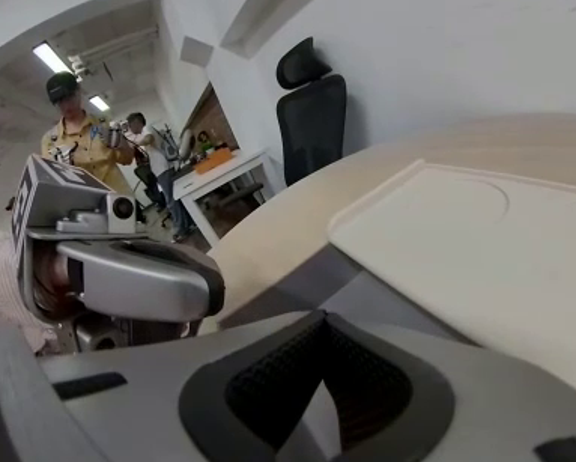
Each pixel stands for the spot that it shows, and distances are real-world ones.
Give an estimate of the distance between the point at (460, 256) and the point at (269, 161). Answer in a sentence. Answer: The estimated distance from the point at (269, 161) to the point at (460, 256) is 133.4cm.
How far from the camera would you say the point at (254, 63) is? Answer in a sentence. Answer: In camera coordinates, the point at (254, 63) has a depth of 118.1cm.
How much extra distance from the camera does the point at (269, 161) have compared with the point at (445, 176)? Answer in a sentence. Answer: The camera's distance to the point at (269, 161) is greater than its distance to the point at (445, 176) by 117.2cm.
